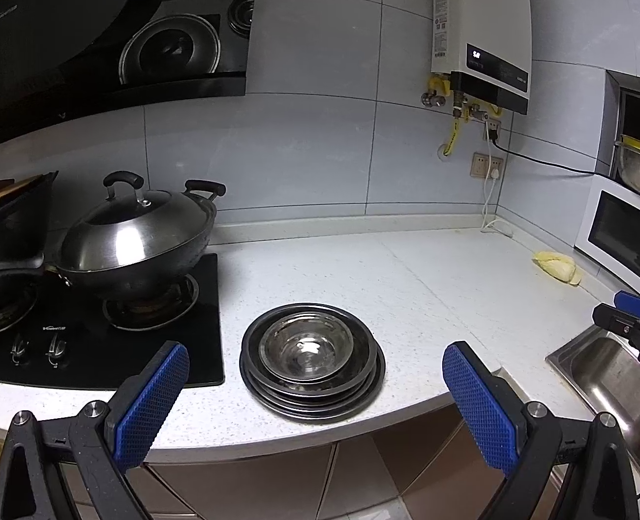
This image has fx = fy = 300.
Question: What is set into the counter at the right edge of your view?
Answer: A stainless steel sink

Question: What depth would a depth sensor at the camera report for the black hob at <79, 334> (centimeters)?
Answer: 41.0

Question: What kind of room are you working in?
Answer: A kitchen

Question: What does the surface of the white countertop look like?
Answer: It is white with fine speckles scattered over it.

